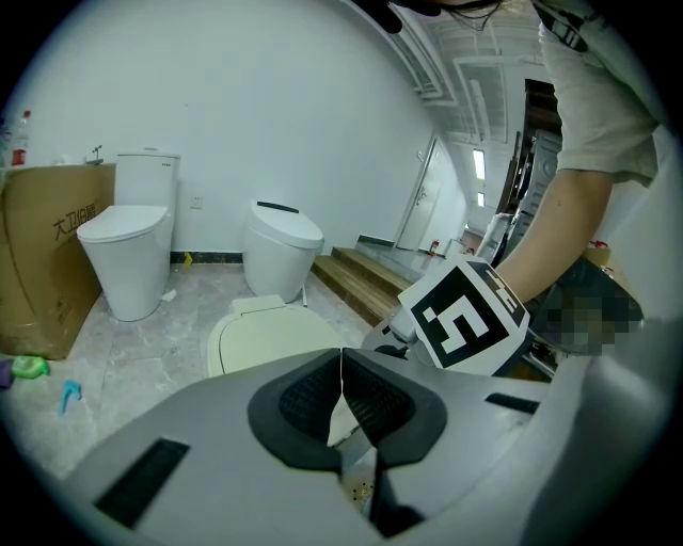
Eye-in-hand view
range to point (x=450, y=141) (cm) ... 240.5
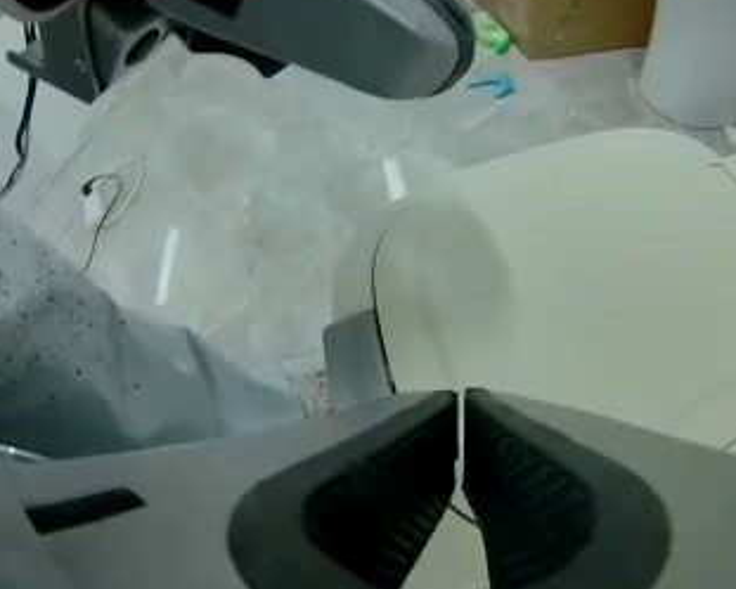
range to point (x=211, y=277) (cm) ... 82.2
